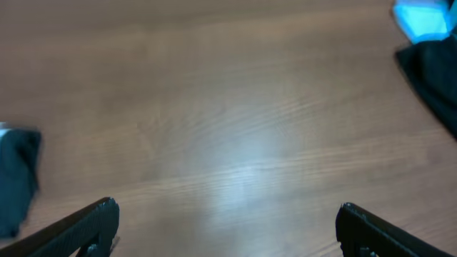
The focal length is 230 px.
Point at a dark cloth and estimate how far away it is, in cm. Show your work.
Pixel: (19, 141)
Edges: (20, 129), (20, 223)
Span in the image = 223 − 129 = 94 px
True span ≈ 15.9 cm
Distance = focal length × true span / span in the image = 230 × 15.9 / 94 = 38.9 cm
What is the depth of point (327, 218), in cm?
44.1
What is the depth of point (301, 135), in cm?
49.0
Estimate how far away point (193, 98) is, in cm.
50.1
